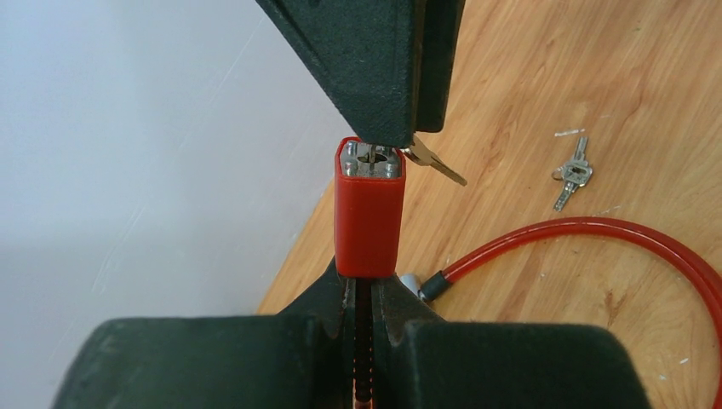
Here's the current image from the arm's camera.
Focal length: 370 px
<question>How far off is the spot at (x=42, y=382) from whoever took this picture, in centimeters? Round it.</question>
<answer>52</answer>
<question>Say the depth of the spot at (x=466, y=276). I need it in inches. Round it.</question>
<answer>13</answer>
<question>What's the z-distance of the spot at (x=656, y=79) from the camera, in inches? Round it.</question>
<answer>11</answer>
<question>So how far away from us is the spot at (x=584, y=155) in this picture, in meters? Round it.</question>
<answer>0.30</answer>
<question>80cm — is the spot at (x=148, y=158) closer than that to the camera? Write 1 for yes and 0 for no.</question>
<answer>1</answer>
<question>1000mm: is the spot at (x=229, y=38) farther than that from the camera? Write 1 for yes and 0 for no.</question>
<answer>0</answer>
